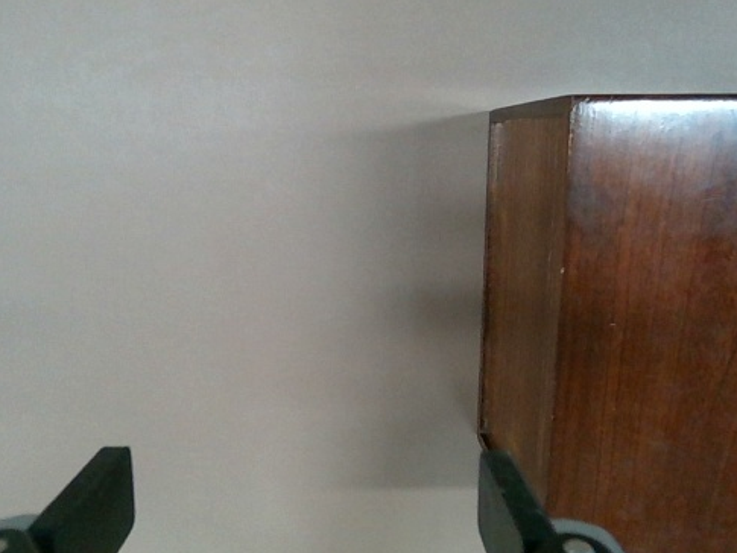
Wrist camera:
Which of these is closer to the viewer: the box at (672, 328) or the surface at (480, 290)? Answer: The box at (672, 328) is closest.
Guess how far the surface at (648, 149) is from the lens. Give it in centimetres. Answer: About 38.4 centimetres from the camera.
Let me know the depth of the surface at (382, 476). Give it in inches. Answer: The surface at (382, 476) sits about 26.2 inches away.
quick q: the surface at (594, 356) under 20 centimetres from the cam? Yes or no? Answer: No
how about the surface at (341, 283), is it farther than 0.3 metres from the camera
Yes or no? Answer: Yes
